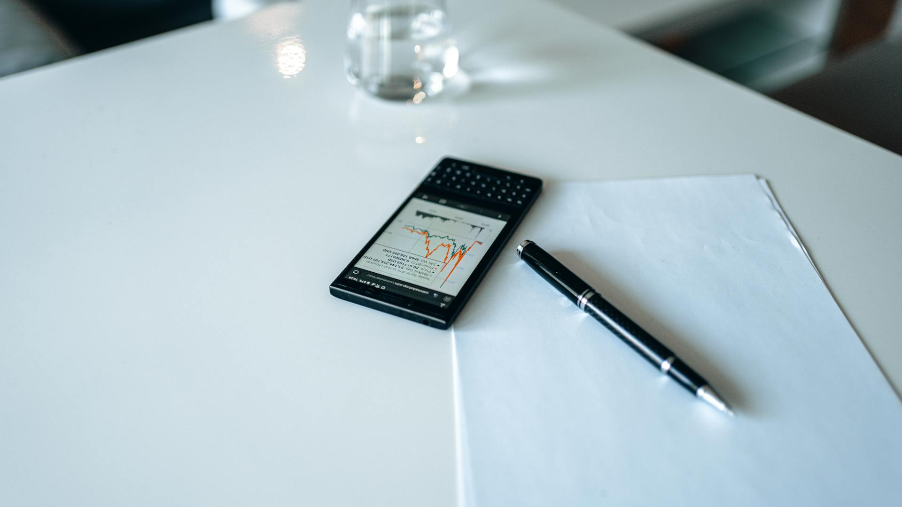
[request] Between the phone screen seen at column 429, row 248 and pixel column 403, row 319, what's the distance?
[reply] 5.2 centimeters
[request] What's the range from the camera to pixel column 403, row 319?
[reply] 50.1 centimeters
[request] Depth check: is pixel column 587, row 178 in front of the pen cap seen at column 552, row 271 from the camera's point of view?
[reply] no
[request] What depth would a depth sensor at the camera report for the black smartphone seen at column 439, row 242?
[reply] 54.0 centimeters
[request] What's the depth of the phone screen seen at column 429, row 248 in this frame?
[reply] 53.5 centimeters
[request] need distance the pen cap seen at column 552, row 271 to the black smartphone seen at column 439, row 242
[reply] 6.8 centimeters
